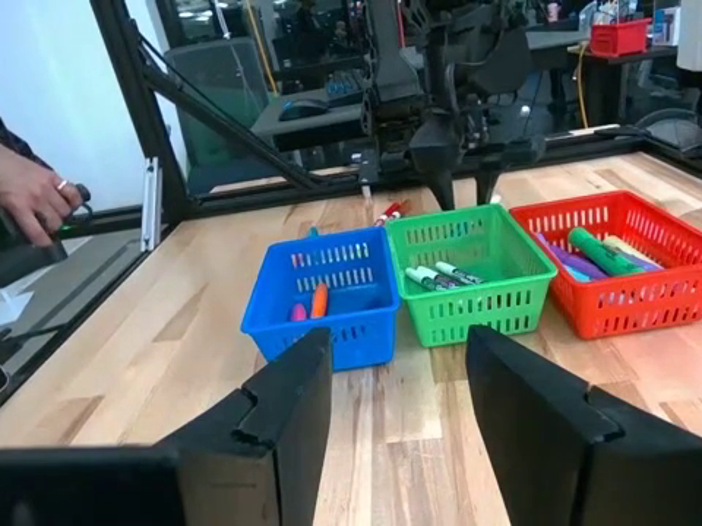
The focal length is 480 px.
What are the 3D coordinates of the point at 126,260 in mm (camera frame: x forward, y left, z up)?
(654, 308, 3)

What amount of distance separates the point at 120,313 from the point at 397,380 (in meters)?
0.335

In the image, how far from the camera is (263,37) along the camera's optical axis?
8.260ft

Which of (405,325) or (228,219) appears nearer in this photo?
(405,325)

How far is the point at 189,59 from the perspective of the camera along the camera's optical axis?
8.107 ft

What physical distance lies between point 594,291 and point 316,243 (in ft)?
0.798

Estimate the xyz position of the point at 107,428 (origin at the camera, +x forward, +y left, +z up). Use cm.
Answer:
(34.6, 17.8, -12.1)

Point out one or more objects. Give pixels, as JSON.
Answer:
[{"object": "bins", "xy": [459, 278]}]

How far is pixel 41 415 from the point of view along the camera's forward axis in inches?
14.74

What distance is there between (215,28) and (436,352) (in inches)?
112.58

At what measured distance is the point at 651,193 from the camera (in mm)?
550

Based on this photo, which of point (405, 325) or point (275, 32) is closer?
point (405, 325)

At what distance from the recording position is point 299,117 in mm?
1081

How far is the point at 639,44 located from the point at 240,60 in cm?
179.8

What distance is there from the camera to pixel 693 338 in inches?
12.73

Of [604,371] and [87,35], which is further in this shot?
[87,35]

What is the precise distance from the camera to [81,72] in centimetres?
241.7

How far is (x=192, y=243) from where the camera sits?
0.685 meters
